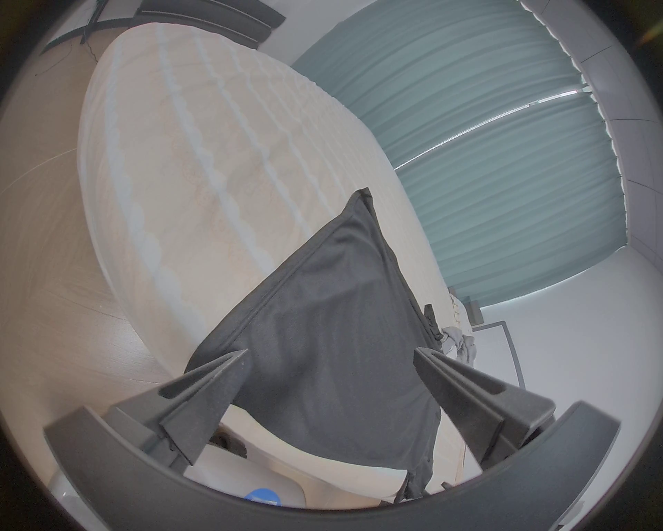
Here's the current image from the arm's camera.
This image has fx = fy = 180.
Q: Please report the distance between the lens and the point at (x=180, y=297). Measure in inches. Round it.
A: Around 4 inches
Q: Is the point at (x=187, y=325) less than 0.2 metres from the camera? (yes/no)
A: Yes
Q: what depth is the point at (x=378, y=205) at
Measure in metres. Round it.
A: Around 0.47 metres
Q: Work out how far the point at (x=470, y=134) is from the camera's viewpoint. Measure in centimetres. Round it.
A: Around 102 centimetres
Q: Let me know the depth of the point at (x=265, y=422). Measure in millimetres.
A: Around 109 millimetres
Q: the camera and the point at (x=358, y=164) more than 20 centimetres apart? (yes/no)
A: Yes
